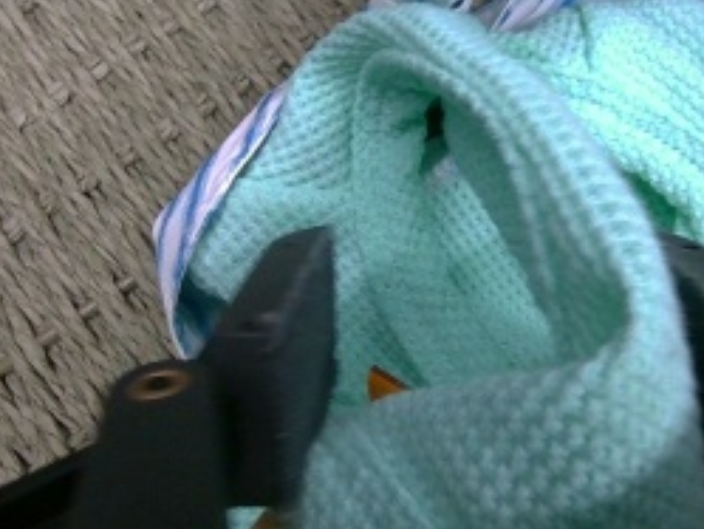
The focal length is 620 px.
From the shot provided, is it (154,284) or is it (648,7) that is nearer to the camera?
(648,7)

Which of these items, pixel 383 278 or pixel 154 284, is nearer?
pixel 383 278

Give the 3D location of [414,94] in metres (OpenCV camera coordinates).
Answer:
(0.010, -0.027, 0.098)

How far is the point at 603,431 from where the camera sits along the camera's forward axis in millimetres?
67

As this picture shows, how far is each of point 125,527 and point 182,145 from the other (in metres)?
0.112

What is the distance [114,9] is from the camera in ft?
0.522

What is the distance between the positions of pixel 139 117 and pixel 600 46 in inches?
4.29

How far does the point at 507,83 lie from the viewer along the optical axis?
0.082 m

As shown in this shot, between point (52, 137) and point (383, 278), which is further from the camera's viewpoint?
point (52, 137)

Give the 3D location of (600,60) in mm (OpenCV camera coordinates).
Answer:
(41, -34, 96)

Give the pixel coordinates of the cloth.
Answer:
[507, 222]

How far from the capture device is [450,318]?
3.92 inches

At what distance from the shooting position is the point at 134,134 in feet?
0.504

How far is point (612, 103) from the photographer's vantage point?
9.8 cm

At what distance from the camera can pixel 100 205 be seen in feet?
0.499

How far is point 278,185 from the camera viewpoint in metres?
0.108

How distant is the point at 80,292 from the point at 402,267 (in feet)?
0.276

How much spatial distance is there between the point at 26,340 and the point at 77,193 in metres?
0.035
